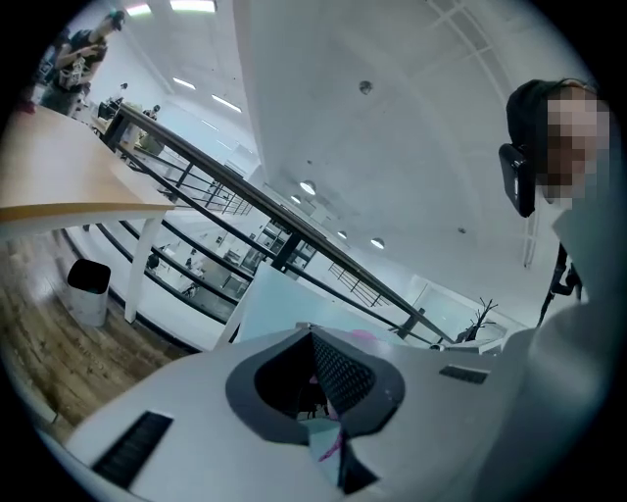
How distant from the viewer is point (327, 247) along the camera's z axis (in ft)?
2.675

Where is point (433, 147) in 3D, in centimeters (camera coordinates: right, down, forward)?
(208.0, -179.8, 181.4)

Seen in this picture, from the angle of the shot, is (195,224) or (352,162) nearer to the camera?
(195,224)

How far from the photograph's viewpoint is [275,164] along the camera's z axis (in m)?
4.473

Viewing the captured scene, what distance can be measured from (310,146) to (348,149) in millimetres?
1152

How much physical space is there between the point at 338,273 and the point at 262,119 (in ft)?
19.496

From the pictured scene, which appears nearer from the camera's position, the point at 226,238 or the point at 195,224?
the point at 195,224

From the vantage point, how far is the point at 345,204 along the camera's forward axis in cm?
511.5

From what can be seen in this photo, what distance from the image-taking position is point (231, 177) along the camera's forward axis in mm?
621

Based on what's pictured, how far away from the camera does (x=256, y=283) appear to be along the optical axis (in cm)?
46.5

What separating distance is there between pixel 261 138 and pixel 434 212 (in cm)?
414.6

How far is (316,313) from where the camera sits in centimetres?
56.9

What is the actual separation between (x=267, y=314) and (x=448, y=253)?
4.846 m

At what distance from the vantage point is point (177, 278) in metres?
2.688

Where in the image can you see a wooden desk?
[59, 182]

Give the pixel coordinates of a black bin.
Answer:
(88, 283)

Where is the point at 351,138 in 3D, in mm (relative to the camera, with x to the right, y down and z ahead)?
(849, -2488, 2747)

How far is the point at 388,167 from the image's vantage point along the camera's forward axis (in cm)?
281.8

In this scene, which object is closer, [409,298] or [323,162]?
[323,162]
